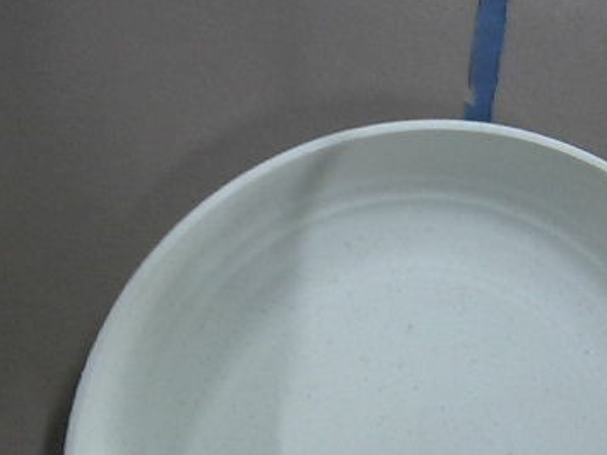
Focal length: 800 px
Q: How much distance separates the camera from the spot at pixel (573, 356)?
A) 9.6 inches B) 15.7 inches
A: A) 9.6 inches
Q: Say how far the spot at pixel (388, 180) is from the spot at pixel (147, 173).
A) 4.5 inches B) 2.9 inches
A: B) 2.9 inches
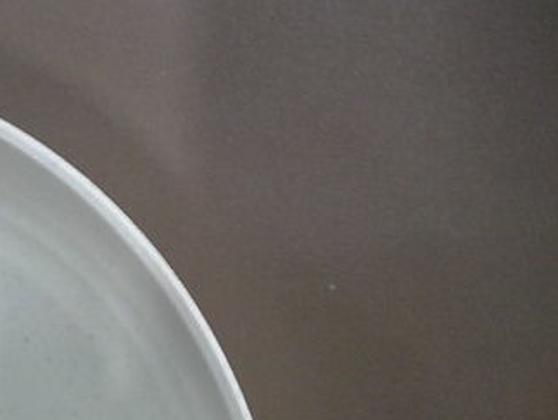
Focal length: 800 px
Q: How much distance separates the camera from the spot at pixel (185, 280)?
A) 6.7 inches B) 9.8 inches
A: A) 6.7 inches
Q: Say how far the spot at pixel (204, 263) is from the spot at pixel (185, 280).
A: 0.2 inches.
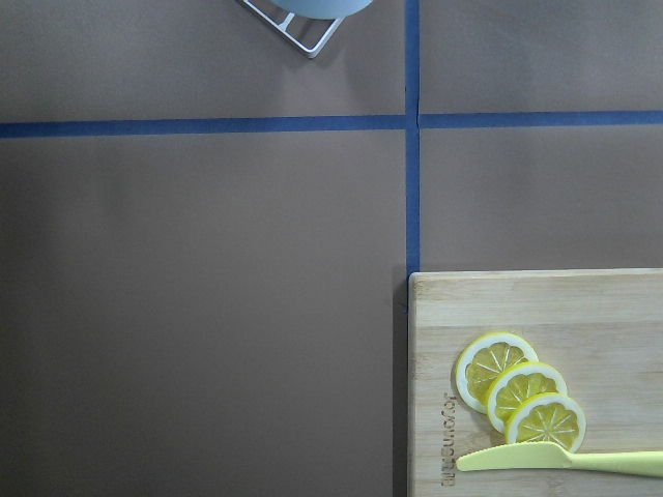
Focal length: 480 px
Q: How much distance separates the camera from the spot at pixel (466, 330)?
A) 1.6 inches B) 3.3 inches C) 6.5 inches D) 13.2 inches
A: D) 13.2 inches
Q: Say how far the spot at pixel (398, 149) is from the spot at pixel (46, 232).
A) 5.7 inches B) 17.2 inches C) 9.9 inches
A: C) 9.9 inches
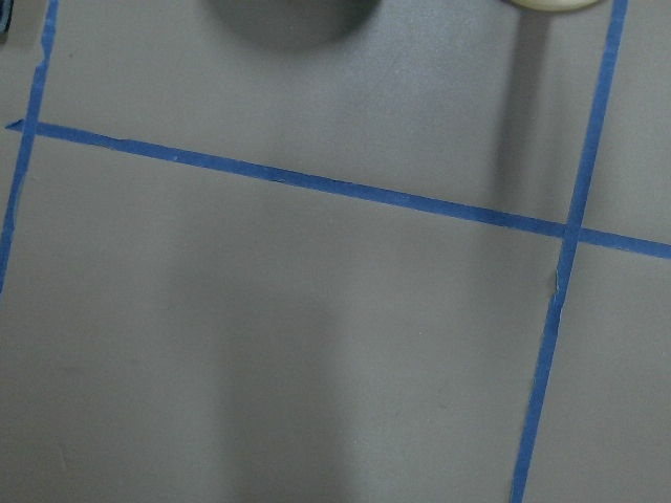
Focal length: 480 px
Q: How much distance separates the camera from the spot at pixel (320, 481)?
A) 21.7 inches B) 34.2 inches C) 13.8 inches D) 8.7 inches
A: C) 13.8 inches
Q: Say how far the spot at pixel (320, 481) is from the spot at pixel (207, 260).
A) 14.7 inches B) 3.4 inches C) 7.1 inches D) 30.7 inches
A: C) 7.1 inches
